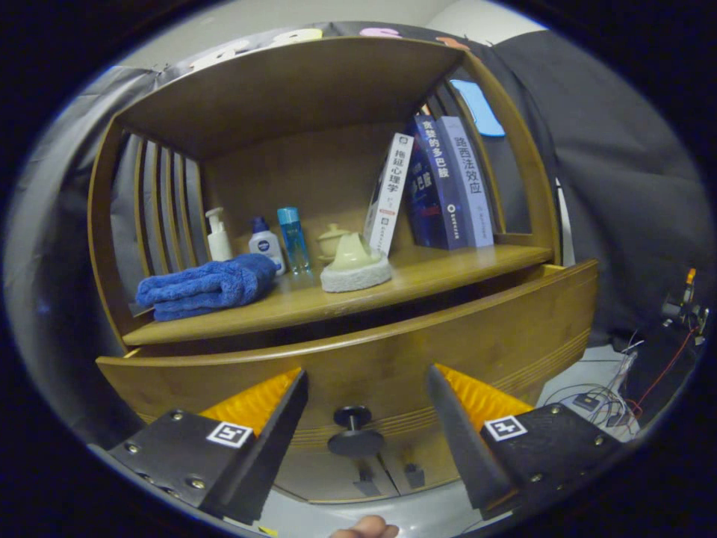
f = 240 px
(1) So how far away from us is the spot at (373,232) in this picture? (Unit: inches) Leave out the unit.
Solution: 15.0
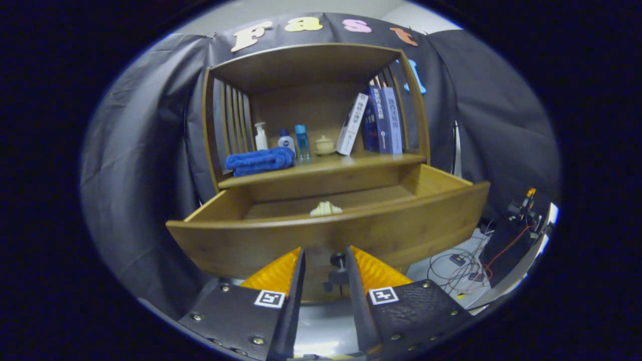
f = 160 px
(2) So how far away from us is the folded blue towel near (260,161) in this picture? (Unit: inches) Leave out the unit.
Solution: 15.2
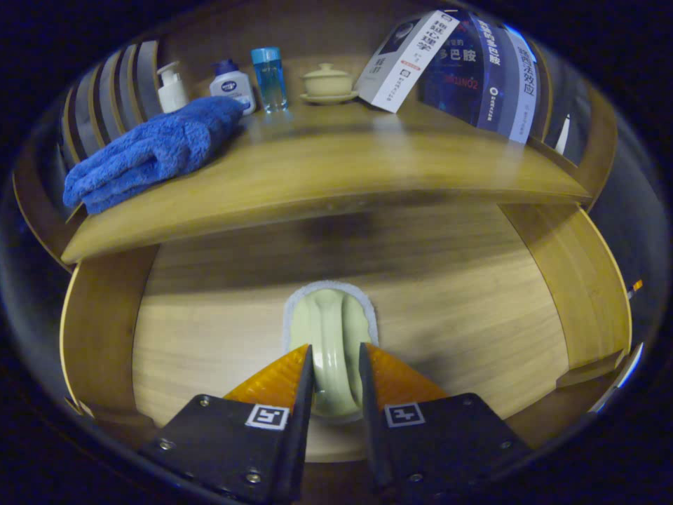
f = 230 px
(3) So how far away from us is the pale green brush near (331,329) in this picture? (Unit: inches) Leave out the unit.
Solution: 5.3
